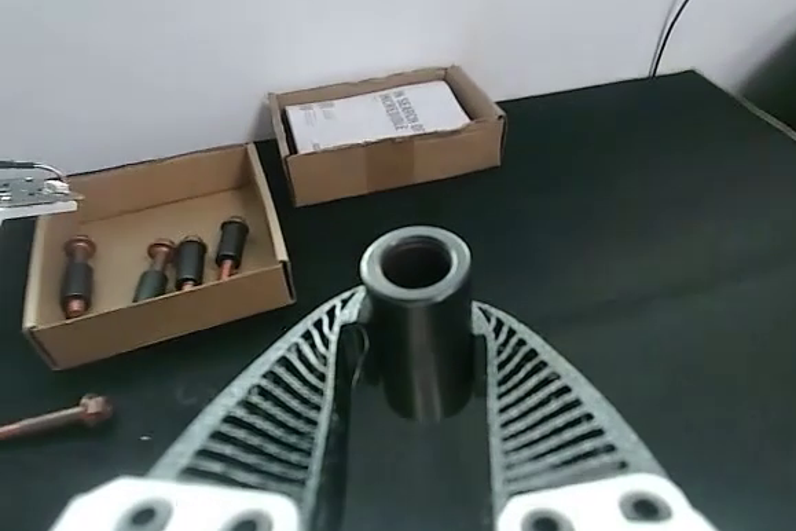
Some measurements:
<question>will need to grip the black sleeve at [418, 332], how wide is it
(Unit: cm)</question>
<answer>2.0 cm</answer>
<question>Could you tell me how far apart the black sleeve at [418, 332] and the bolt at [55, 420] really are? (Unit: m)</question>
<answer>0.337 m</answer>
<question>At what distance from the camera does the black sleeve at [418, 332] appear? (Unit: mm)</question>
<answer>114 mm</answer>
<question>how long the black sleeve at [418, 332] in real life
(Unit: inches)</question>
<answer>1.6 in</answer>
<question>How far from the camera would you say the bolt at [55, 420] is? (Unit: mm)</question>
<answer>356 mm</answer>
